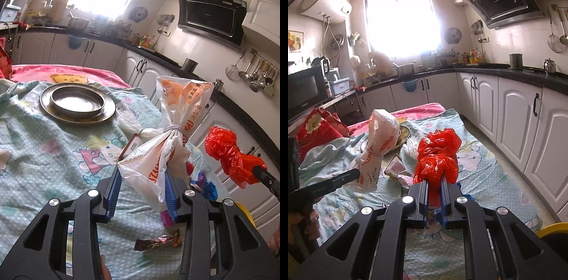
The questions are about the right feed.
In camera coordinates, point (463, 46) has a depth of 171 cm.
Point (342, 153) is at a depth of 45 cm.
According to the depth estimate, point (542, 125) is 49 cm from the camera.
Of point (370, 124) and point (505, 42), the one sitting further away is point (505, 42).
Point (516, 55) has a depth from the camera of 77 cm.
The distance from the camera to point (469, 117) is 153 cm.
